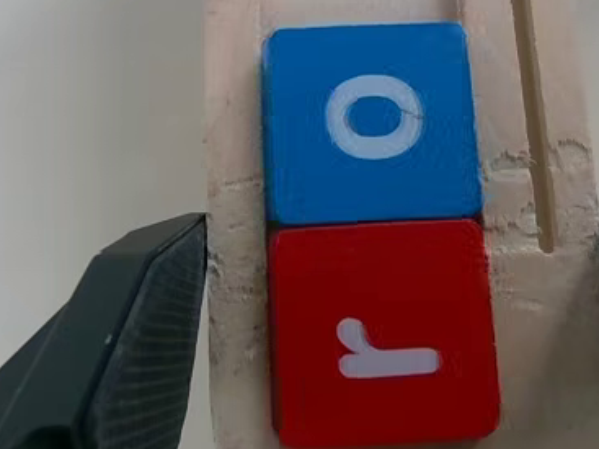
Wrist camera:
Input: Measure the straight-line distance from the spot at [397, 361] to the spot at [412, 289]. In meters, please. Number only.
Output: 0.010
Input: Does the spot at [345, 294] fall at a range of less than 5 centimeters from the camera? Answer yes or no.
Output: No
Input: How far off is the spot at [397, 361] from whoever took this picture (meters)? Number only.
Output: 0.089
